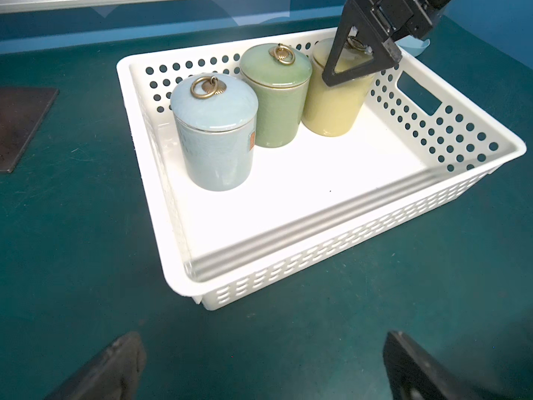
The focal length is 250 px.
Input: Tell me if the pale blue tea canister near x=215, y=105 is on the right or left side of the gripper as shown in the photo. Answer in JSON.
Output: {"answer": "left"}
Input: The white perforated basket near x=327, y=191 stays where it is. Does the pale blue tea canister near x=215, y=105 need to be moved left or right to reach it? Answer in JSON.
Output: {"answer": "right"}
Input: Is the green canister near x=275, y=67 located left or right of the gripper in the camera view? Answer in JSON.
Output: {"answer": "right"}
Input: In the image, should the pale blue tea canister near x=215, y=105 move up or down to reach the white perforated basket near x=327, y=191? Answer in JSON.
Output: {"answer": "down"}
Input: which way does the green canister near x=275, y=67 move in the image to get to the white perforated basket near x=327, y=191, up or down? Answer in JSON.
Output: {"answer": "down"}
